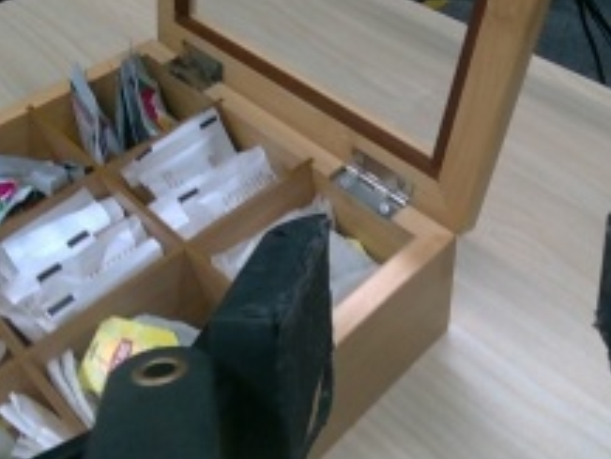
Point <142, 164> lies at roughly 31.0 centimetres from the camera.
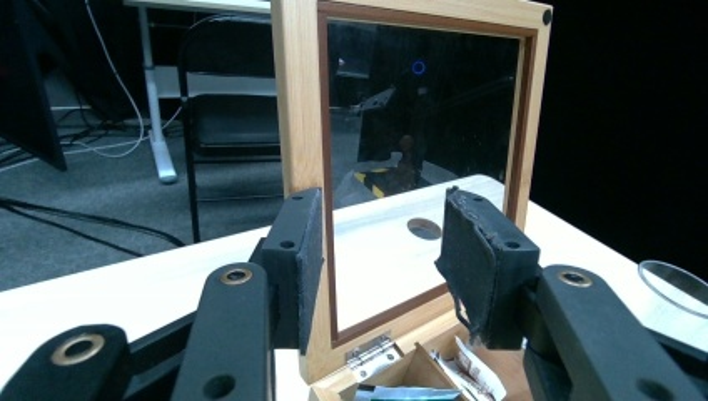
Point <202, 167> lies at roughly 171.8 centimetres from the camera.
